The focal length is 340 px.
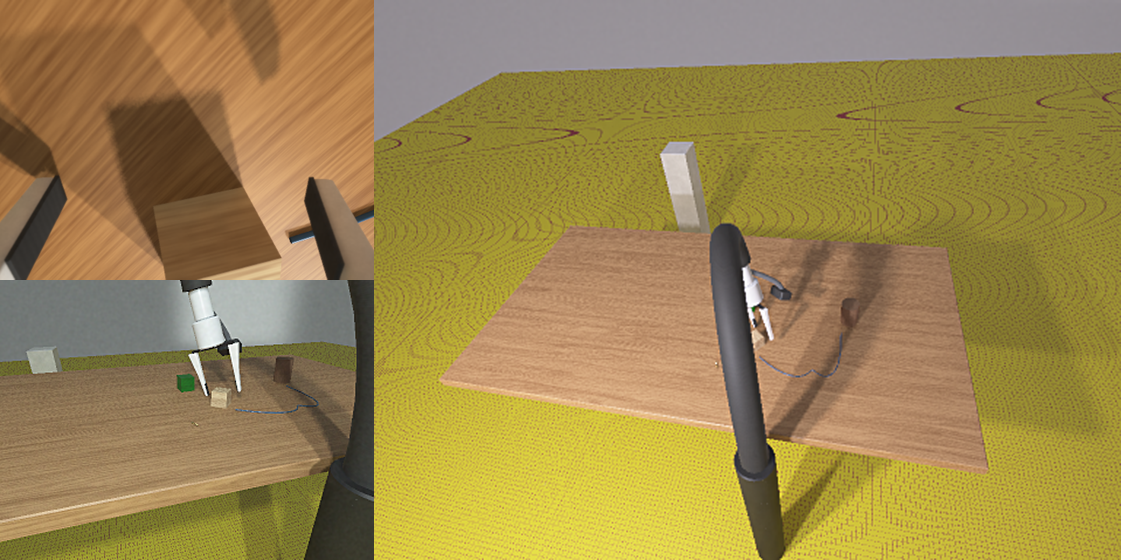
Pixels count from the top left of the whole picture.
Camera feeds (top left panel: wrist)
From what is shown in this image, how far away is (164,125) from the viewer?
111 millimetres

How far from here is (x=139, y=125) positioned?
10.9 centimetres

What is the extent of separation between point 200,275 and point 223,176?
0.126ft

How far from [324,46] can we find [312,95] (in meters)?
0.017

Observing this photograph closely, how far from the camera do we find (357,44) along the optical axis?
10.9 cm

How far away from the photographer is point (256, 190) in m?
0.133

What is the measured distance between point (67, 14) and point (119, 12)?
13 mm

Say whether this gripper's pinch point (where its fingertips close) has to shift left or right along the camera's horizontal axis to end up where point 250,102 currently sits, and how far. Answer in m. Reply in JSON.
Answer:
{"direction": "right", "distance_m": 0.022}

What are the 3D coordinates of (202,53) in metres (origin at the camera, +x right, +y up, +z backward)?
(0.005, 0.026, -0.101)

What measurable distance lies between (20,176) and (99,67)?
44 mm

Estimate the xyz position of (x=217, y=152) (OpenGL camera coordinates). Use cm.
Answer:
(1.1, -0.5, -12.0)

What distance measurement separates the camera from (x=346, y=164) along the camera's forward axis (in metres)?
0.136

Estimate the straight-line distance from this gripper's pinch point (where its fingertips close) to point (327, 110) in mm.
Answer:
60

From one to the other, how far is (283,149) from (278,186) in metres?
0.018

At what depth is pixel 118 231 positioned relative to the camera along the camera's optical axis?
0.130m

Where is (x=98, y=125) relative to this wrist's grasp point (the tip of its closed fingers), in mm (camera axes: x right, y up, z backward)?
(-26, 19, -1)

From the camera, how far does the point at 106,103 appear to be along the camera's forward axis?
0.338 ft

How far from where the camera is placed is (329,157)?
0.433 feet

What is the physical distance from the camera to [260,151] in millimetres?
124

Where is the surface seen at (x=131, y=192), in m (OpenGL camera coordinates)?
(-0.019, -0.019, -0.122)

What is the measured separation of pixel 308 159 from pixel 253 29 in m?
0.057

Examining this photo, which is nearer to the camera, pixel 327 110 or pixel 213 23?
pixel 213 23
